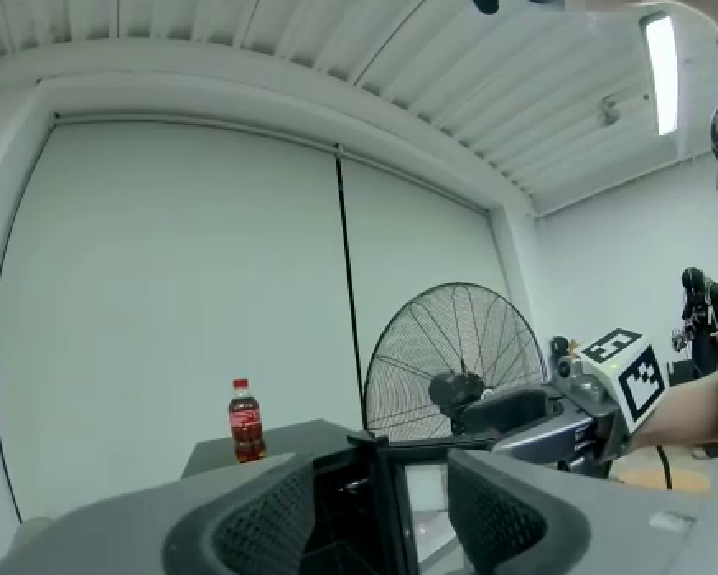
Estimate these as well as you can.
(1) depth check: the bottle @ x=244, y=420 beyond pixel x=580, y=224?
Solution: no
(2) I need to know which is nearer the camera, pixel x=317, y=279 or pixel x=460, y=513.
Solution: pixel x=460, y=513
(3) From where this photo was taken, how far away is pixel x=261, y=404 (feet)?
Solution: roughly 3.1 feet
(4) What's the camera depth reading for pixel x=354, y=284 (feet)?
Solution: roughly 4.5 feet
